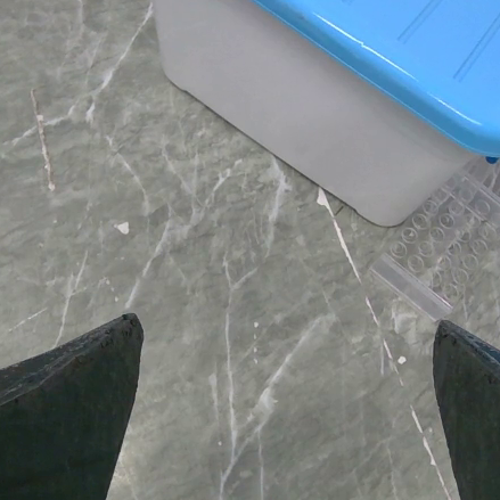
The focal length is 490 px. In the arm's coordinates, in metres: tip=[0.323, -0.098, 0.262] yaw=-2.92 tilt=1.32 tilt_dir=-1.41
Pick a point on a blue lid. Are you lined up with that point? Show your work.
Blue lid: at (467, 55)
Going straight down, the gripper lands at: (226, 425)
Error right in the picture ≈ 0.119 m
Error up in the picture ≈ 0.205 m
Picture right, in the arm's axes = (cos(yaw), sin(yaw)) = (cos(-2.92), sin(-2.92)) = (-0.976, -0.220)
Picture up, in the arm's axes = (-sin(yaw), cos(yaw)) = (0.220, -0.976)
Move = error right × picture right + error up × picture up = 0.119 × (-0.976, -0.220) + 0.205 × (0.220, -0.976) = (-0.071, -0.226) m
Goal = tip + move = (0.323, -0.098) + (-0.071, -0.226) = (0.252, -0.324) m
Distance to move = √((-0.071)² + (-0.226)²) = 0.237 m
Lined up (within 0.02 m)? 0.237 ≥ 0.02, so no
